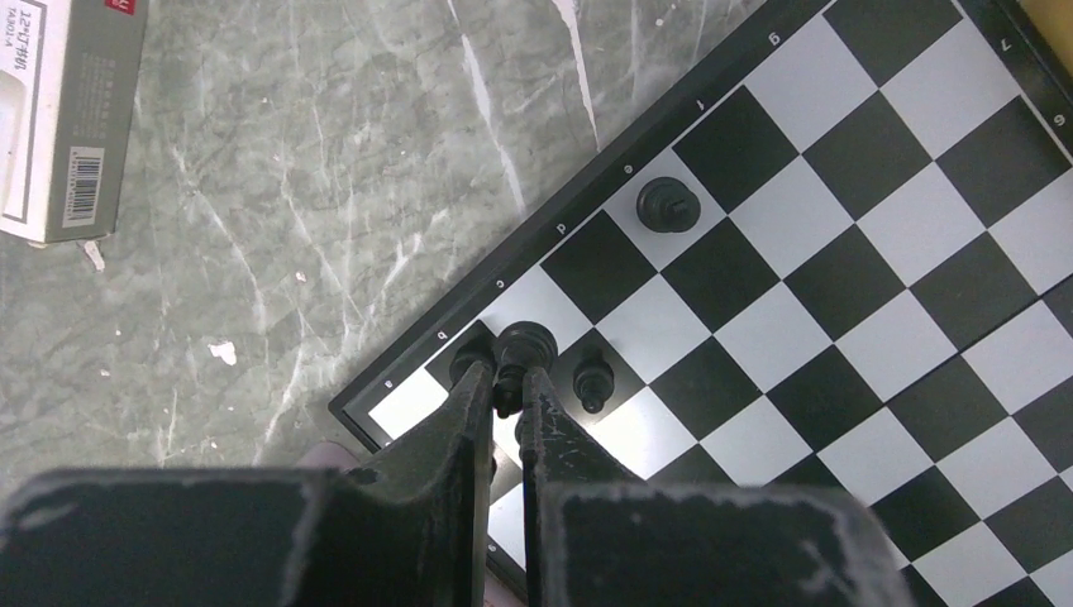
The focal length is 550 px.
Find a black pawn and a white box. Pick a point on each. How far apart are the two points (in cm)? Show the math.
Black pawn: pixel (668, 205), depth ≈ 17.9 cm
White box: pixel (72, 38), depth ≈ 19.0 cm
Offset in the image plane ≈ 21.5 cm
Depth offset = 19.0 - 17.9 = 1.1 cm
Straight-line distance = √(offset in the image plane² + depth offset²) = √(21.5² + 1.1²) = 21.5 cm
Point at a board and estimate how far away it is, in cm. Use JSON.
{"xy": [829, 334], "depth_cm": 20.2}
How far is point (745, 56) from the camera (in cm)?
18.3
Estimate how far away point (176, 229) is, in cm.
23.5
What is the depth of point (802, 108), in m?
0.185
